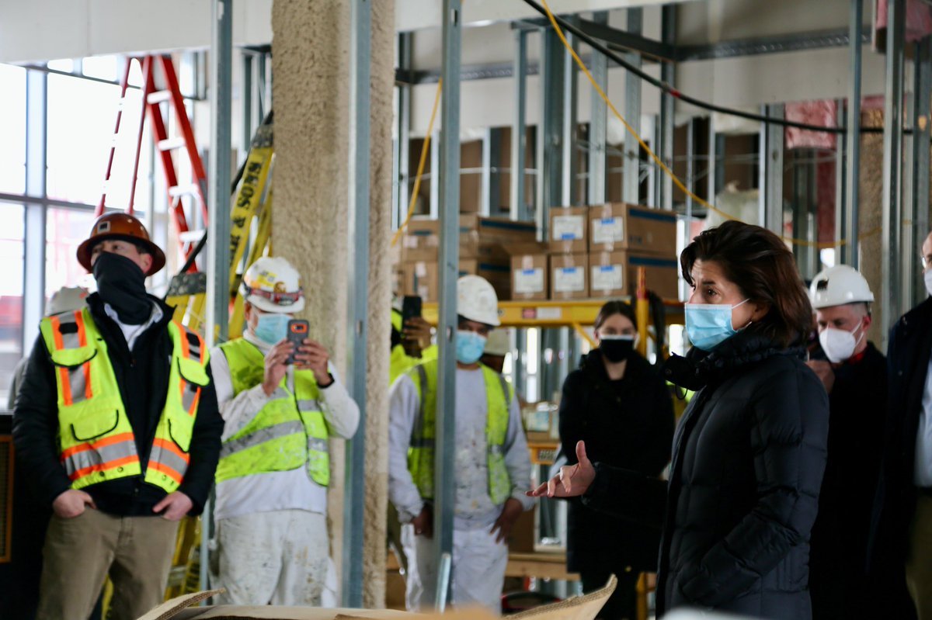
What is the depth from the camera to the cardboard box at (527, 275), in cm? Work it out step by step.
Edges: (529, 243), (529, 300)
Actual size across the line of sight ≈ 38.9 cm
Size in the image = 300 - 243 = 57 px
Focal length ≈ 2080 px
Distance from the camera = focal length * actual size / size in the image = 2080 * 38.9 / 57 = 1419.5 cm
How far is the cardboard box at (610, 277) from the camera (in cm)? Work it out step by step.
Edges: (609, 251), (609, 297)
Actual size across the line of sight ≈ 29.4 cm
Size in the image = 297 - 251 = 46 px
Distance from the camera = focal length * actual size / size in the image = 2080 * 29.4 / 46 = 1329.4 cm
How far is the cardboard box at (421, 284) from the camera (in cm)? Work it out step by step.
Edges: (423, 260), (423, 302)
Actual size across the line of sight ≈ 29.7 cm
Size in the image = 302 - 260 = 42 px
Distance from the camera = focal length * actual size / size in the image = 2080 * 29.7 / 42 = 1470.9 cm
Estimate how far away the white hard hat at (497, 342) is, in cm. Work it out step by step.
Edges: (500, 327), (500, 356)
Actual size across the line of sight ≈ 19.4 cm
Size in the image = 356 - 327 = 29 px
Distance from the camera = focal length * actual size / size in the image = 2080 * 19.4 / 29 = 1391.4 cm
